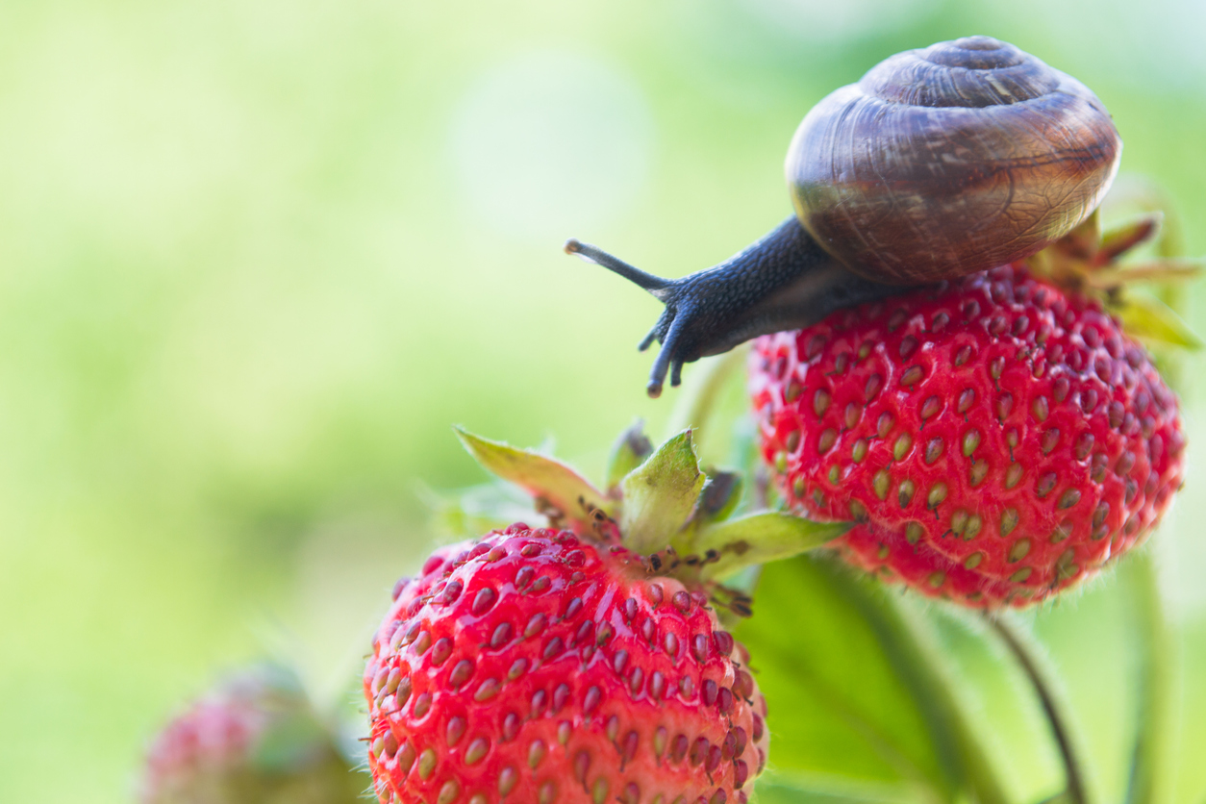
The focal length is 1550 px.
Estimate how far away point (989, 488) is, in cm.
9.5
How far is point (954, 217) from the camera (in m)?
0.087
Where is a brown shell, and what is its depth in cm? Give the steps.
Position in the image: (950, 162)
Endpoints: (791, 193), (1117, 130)
Span in the image = √((1117 - 791)² + (193 - 130)²) = 332 px
True span ≈ 1.9 cm
Depth = focal length × true span / span in the image = 1550 × 1.9 / 332 = 8.9 cm
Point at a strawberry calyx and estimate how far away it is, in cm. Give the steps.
Position in the image: (655, 508)
Endpoints: (456, 432), (836, 537)
Span in the image = √((836 - 456)² + (537 - 432)²) = 394 px
True span ≈ 2.5 cm
Depth = focal length × true span / span in the image = 1550 × 2.5 / 394 = 9.8 cm
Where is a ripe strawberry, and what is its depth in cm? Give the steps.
Position in the image: (971, 437)
Endpoints: (754, 404), (1181, 465)
Span in the image = √((1181 - 754)² + (465 - 404)²) = 431 px
True span ≈ 2.7 cm
Depth = focal length × true span / span in the image = 1550 × 2.7 / 431 = 9.7 cm
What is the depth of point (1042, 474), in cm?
9.5
